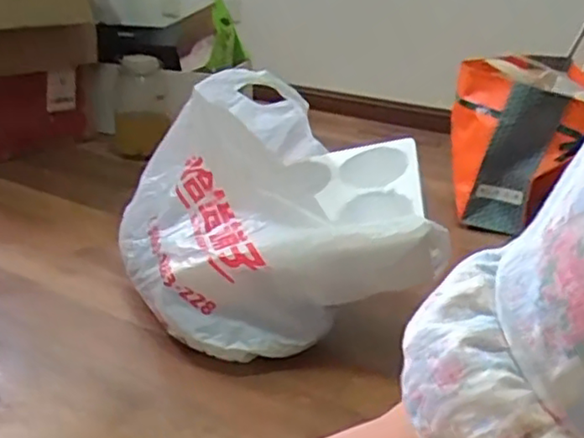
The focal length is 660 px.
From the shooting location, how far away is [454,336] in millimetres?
212

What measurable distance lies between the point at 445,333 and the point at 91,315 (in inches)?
34.03

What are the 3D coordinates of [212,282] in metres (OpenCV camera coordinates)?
(-0.110, 0.088, 0.915)

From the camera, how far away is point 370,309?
0.93 m

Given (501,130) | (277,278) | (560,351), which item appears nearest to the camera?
(560,351)

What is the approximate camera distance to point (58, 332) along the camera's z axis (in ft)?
3.13

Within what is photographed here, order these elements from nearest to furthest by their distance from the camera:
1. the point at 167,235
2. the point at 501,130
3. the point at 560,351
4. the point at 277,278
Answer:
the point at 560,351
the point at 277,278
the point at 167,235
the point at 501,130

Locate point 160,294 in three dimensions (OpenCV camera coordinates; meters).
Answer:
(-0.185, 0.107, 0.928)

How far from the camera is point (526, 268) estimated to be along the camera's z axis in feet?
0.71

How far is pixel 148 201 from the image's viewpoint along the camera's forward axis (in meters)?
1.08

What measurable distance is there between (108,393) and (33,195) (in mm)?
727

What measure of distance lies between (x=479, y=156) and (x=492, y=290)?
1225 millimetres

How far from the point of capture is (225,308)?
3.026 ft

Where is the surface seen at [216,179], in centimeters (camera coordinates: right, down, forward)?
(-11.6, -6.0, 101.0)

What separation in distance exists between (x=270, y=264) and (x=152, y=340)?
21.3 cm

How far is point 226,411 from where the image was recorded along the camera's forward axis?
32.62 inches

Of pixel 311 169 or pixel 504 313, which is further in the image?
pixel 311 169

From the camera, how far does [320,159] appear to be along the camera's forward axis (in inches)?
41.98

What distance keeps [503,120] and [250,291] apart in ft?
2.42

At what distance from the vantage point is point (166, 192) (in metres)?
1.06

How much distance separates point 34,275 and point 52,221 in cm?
24.3

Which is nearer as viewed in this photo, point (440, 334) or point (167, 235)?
point (440, 334)

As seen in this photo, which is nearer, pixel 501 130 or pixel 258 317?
pixel 258 317
